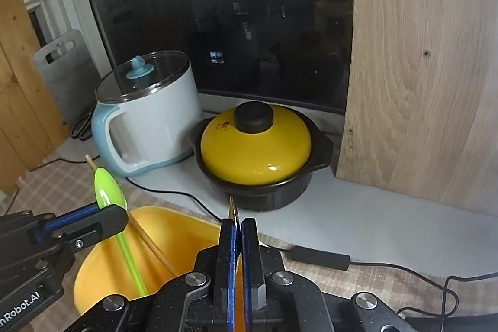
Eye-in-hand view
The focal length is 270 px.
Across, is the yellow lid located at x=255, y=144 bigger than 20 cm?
No
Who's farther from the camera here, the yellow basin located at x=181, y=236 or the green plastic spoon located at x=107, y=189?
The yellow basin
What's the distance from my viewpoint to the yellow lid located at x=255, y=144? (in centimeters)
31.1 cm
